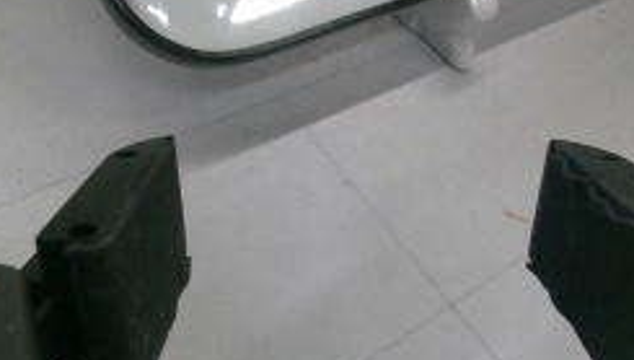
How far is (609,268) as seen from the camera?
3.32 inches

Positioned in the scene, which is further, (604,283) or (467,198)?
(467,198)

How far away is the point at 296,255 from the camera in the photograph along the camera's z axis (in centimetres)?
15.8

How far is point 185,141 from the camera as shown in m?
0.178

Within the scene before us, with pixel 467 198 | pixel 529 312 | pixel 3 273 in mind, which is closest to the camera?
pixel 3 273

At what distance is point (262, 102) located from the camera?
0.193 m

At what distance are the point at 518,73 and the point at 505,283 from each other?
9.4 cm

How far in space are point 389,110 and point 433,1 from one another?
44mm

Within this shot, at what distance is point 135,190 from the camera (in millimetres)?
88

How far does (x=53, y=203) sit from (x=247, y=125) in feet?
0.207

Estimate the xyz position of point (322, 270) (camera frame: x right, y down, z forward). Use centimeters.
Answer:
(0.2, 2.6, 15.6)

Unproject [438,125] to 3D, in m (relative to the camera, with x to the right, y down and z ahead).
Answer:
(0.042, -0.019, 0.196)

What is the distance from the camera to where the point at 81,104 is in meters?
0.182

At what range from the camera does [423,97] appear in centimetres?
20.4

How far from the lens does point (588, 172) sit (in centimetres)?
9.1

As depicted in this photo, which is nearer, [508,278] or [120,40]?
[508,278]

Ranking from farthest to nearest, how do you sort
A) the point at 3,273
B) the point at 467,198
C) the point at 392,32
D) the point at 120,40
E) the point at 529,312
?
1. the point at 392,32
2. the point at 120,40
3. the point at 467,198
4. the point at 529,312
5. the point at 3,273

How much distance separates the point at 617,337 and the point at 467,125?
0.405ft

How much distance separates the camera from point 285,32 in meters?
0.166

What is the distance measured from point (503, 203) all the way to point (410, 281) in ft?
0.149

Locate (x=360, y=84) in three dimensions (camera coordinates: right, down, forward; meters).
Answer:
(0.016, -0.034, 0.204)

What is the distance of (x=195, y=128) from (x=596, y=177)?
12.6 cm
